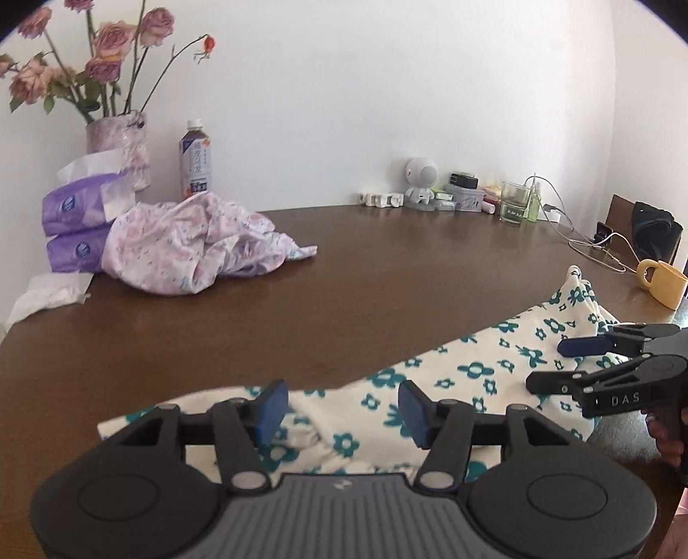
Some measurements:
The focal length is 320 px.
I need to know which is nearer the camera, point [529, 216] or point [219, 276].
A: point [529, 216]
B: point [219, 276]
B: point [219, 276]

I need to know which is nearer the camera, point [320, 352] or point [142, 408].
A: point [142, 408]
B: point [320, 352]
A: point [142, 408]

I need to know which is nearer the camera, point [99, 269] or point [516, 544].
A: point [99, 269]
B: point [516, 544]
B: point [516, 544]

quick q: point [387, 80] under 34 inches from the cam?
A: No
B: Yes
B: Yes

